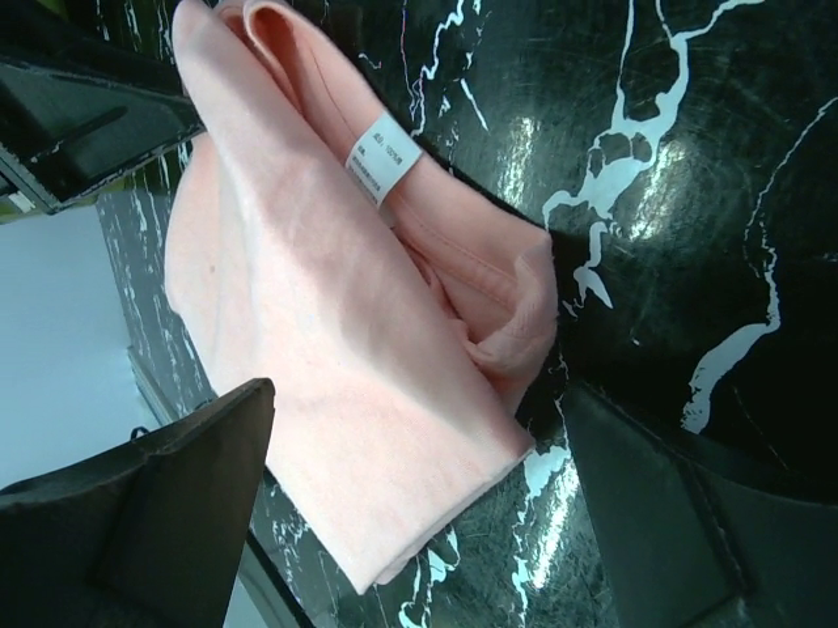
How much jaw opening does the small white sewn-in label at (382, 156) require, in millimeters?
23 mm
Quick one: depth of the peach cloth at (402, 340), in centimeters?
14.8 cm
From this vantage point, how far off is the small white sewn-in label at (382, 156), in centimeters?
17.5 cm
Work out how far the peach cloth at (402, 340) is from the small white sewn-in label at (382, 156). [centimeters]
6.8 cm
